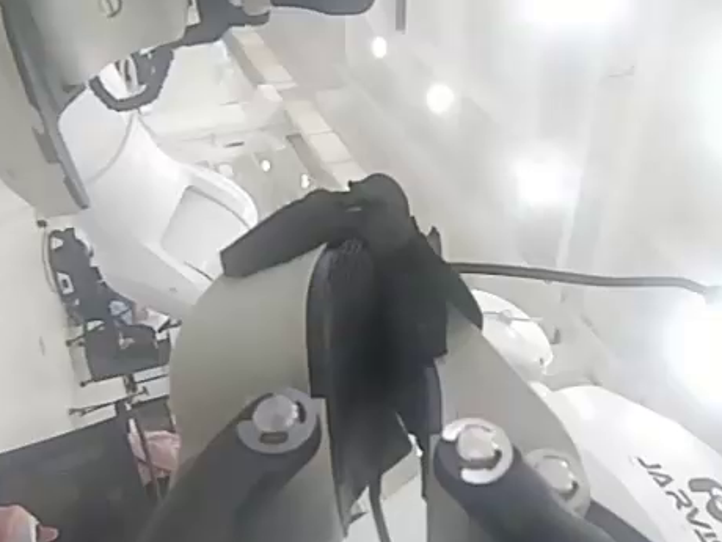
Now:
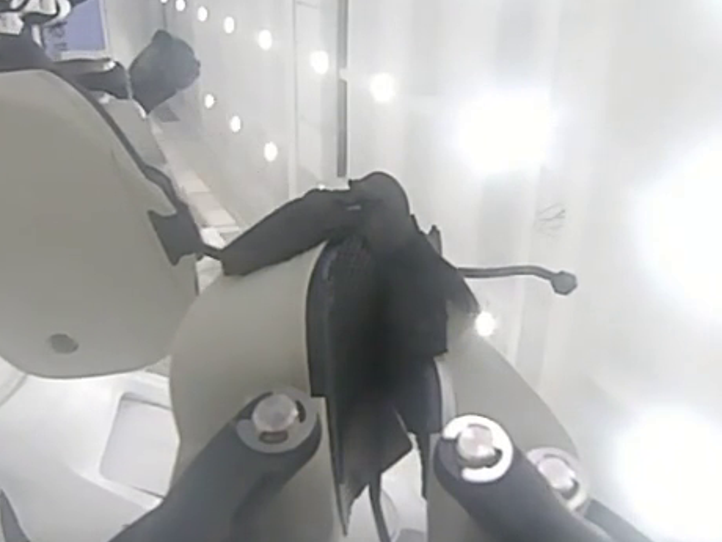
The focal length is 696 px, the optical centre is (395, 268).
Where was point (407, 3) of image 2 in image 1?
out of view
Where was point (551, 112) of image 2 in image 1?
out of view
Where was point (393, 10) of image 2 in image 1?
out of view
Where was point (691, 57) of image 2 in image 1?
out of view
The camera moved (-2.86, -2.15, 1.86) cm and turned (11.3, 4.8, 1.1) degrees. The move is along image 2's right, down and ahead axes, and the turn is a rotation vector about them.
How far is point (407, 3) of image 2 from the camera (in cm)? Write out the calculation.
Same point in image 1: out of view, so can't triangulate
Estimated depth ≈ 571.9 cm
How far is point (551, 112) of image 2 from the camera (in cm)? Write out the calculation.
Same point in image 1: out of view, so can't triangulate
Estimated depth ≈ 487.5 cm
